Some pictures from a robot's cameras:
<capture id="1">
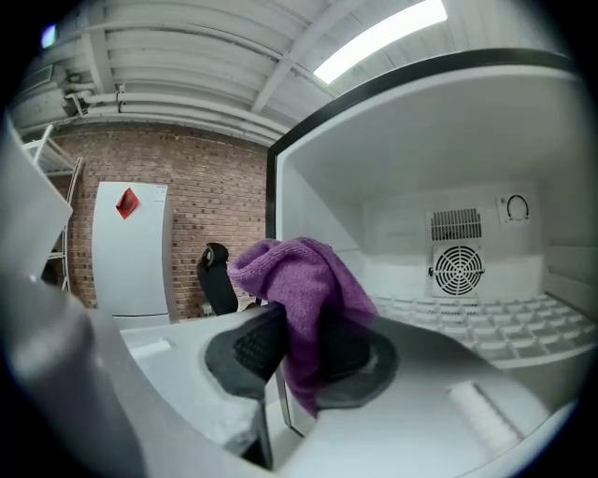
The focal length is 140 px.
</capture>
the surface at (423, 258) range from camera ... 19.8 cm.
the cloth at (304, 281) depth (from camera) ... 8.5 cm.
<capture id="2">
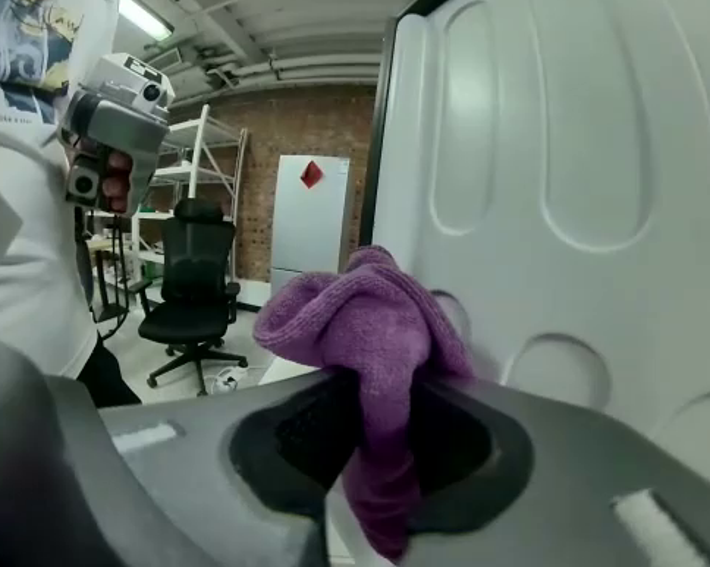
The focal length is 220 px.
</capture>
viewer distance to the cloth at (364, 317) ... 9.3 cm.
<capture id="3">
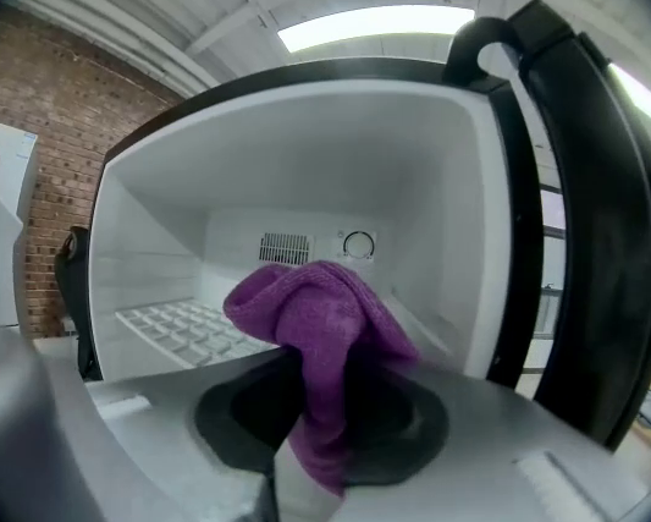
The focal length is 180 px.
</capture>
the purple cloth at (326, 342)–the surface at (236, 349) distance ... 13.2 cm.
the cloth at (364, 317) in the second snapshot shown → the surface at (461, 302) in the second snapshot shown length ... 4.8 cm.
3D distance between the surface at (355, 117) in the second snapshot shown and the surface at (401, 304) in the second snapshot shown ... 222.5 cm.
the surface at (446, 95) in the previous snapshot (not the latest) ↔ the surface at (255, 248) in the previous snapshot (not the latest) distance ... 238.9 cm.
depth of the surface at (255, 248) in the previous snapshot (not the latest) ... 220.9 cm.
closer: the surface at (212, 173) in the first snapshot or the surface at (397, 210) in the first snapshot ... The surface at (397, 210) in the first snapshot.
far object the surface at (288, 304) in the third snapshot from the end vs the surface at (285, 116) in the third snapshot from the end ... The surface at (285, 116) in the third snapshot from the end.
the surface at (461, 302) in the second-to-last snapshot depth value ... 9.9 cm.
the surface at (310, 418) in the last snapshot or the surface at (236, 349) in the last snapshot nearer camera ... The surface at (310, 418) in the last snapshot.
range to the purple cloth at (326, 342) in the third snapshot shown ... 8.6 cm.
